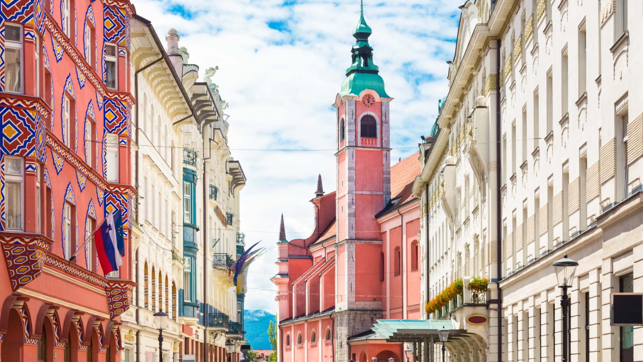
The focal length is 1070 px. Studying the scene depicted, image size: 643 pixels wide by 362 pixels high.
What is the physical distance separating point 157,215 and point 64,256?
15977mm

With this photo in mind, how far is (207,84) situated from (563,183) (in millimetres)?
33091

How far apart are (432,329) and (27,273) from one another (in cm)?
2384

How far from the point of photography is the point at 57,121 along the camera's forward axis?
2427 centimetres

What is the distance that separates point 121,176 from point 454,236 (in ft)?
69.6

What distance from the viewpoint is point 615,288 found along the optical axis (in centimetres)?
1970

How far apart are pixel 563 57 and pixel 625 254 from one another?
7.70 metres

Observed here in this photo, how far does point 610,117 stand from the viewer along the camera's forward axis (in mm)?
19844

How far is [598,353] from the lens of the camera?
21.3 m

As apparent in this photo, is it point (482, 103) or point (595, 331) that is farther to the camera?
point (482, 103)

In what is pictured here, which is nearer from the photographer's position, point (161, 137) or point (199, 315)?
point (161, 137)

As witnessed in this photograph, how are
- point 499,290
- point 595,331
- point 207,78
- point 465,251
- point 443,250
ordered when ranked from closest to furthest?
1. point 595,331
2. point 499,290
3. point 465,251
4. point 443,250
5. point 207,78

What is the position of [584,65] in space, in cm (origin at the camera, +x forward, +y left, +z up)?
(2303, -566, 247)

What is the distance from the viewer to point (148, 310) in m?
38.6

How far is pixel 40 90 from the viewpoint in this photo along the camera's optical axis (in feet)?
69.2

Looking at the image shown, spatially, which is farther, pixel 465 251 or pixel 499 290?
pixel 465 251

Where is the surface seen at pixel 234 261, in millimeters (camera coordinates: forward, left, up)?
(72125, 5845, -5423)

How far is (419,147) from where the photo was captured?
7494cm

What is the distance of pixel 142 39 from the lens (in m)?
37.0

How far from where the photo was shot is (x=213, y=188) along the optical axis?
61875mm

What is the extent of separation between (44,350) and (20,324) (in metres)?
3.11

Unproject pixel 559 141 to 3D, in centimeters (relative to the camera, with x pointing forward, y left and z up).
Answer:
(2539, -564, 95)

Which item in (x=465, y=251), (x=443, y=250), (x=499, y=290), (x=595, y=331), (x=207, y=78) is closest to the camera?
(x=595, y=331)
